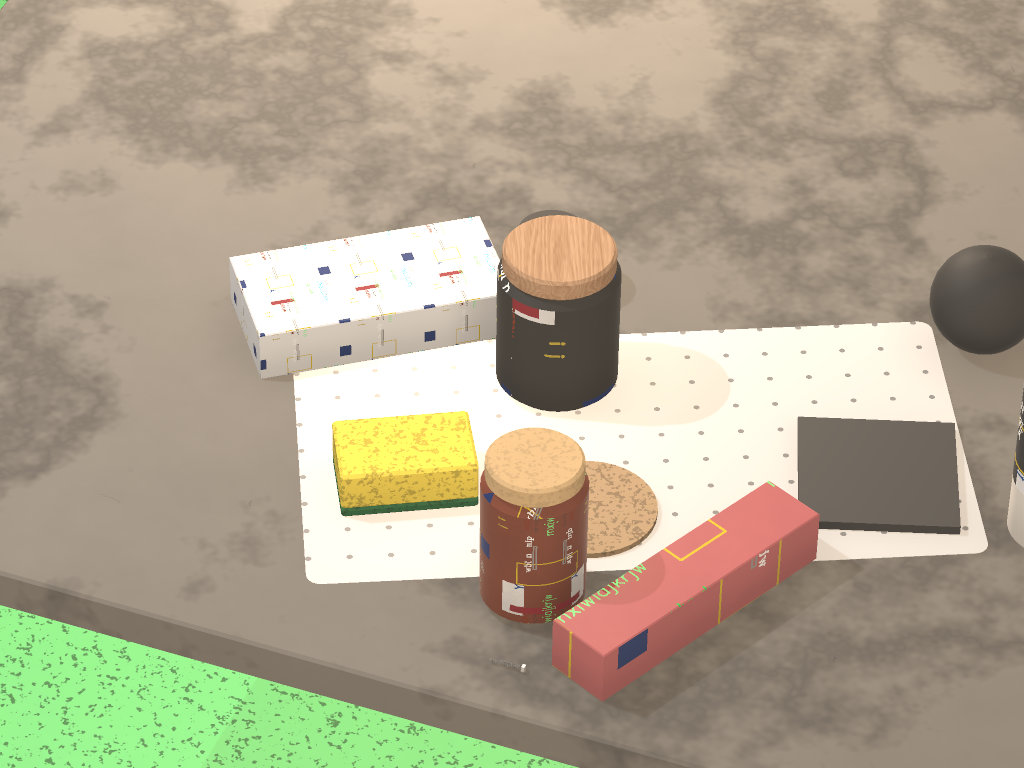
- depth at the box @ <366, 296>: 260 cm.
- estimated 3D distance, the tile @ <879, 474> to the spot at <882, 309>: 18 cm.
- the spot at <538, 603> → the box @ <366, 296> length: 30 cm.
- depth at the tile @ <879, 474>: 251 cm.
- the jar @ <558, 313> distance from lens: 250 cm.
